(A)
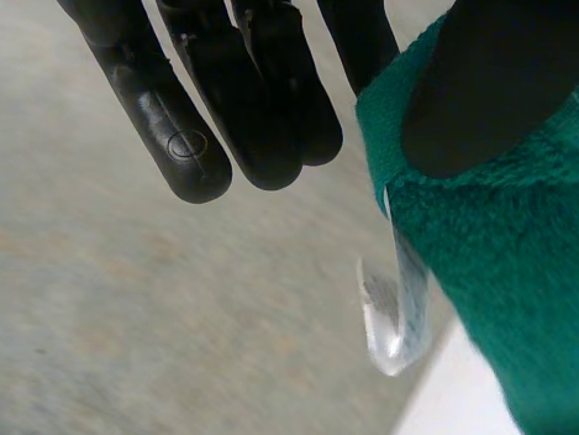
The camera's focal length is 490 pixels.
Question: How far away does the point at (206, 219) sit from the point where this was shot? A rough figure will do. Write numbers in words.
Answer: Sixty-eight centimetres

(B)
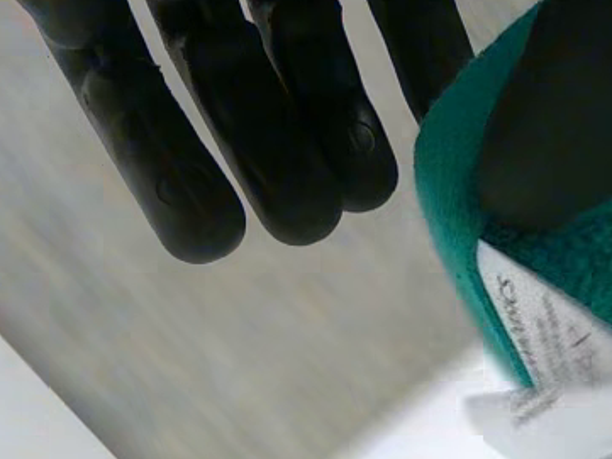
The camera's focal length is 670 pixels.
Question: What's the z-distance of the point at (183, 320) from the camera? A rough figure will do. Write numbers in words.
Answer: Sixty-nine centimetres

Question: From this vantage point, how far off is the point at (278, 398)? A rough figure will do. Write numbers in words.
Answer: Seventy centimetres

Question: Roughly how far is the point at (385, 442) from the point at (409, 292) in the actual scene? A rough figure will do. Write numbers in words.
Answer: Sixteen centimetres

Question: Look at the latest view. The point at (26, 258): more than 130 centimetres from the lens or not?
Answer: No

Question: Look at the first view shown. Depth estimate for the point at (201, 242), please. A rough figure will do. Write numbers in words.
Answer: Sixty-eight centimetres

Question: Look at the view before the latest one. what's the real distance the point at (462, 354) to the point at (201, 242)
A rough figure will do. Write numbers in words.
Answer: Thirty-eight centimetres

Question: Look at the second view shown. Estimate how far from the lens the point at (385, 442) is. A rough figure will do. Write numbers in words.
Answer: Sixty-five centimetres

